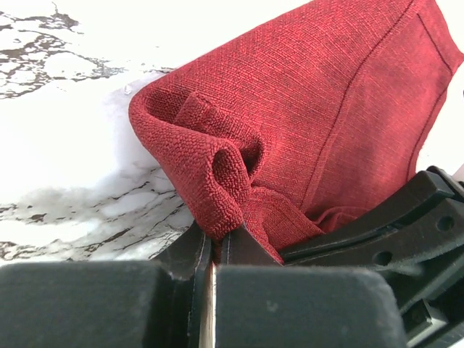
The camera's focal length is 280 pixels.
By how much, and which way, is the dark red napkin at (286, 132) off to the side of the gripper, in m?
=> right: 0.037 meters
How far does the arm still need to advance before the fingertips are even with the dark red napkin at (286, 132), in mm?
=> 44 millimeters
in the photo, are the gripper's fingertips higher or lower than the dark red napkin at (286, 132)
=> lower
